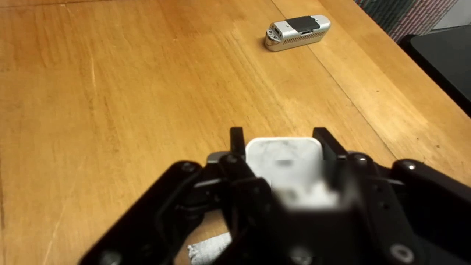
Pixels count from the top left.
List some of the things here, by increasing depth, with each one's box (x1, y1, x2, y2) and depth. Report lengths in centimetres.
silver depth camera: [265, 15, 330, 51], 29.9 cm
black chair: [399, 25, 471, 117], 38.3 cm

